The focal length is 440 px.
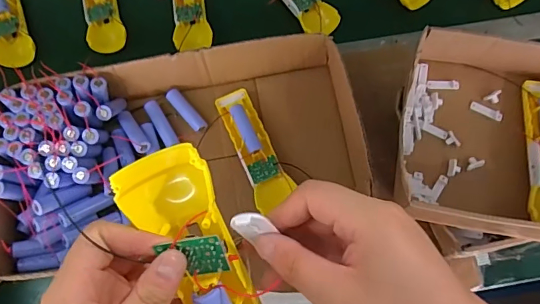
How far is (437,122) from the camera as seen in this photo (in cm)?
50.7

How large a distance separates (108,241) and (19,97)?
0.365m

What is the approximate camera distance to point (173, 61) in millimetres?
527

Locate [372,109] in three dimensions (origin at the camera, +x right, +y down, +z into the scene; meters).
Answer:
(0.138, -0.057, 0.587)

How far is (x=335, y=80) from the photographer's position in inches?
22.48

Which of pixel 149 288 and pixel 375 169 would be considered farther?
pixel 375 169

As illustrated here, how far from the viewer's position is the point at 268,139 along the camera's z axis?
53.7cm

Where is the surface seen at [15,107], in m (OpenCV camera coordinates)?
(-0.293, -0.052, 0.499)

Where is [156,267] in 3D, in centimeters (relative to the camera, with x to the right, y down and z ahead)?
(-5.7, 5.7, 21.9)

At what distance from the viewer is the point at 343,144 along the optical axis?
54.9 cm

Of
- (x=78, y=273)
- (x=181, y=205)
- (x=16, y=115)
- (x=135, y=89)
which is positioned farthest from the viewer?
(x=135, y=89)

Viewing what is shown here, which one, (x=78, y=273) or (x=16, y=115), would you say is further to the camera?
(x=16, y=115)

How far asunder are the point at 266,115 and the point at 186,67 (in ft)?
0.383

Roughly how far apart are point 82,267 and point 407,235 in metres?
0.153

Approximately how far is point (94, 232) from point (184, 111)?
13.83 inches

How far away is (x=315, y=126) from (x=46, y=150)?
318 millimetres

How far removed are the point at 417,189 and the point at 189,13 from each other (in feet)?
1.233

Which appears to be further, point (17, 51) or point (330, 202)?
point (17, 51)

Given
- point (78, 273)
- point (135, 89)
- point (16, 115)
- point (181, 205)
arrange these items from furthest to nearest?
1. point (135, 89)
2. point (16, 115)
3. point (181, 205)
4. point (78, 273)

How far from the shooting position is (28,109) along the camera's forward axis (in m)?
0.497

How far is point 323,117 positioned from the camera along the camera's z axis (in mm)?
562

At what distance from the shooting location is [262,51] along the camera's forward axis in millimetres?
533

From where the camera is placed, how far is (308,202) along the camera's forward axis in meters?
0.216
